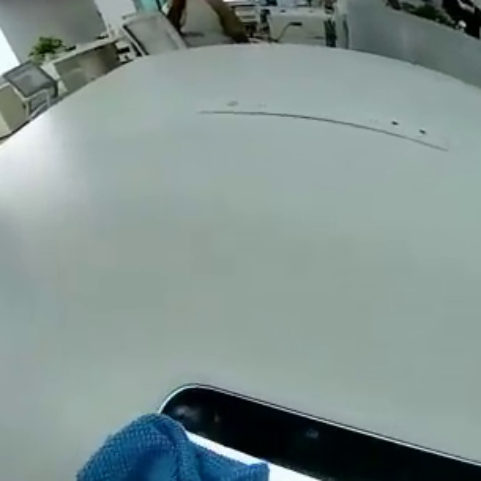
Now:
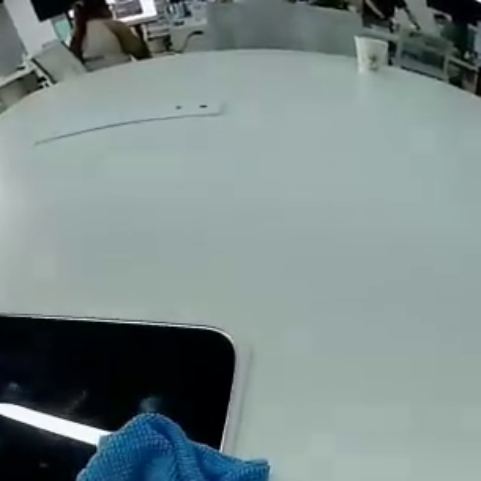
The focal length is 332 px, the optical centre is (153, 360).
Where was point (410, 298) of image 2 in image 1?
out of view
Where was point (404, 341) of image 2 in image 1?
out of view
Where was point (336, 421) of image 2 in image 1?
out of view
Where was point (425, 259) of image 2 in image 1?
out of view
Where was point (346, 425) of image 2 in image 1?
out of view
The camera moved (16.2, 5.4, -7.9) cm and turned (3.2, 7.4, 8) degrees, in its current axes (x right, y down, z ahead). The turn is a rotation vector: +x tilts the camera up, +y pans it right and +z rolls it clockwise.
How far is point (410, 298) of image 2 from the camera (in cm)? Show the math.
In image 1: out of view, so can't triangulate
Depth by eye ~ 14.9 cm
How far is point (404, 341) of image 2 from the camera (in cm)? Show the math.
In image 1: out of view, so can't triangulate
Depth by eye ~ 13.9 cm
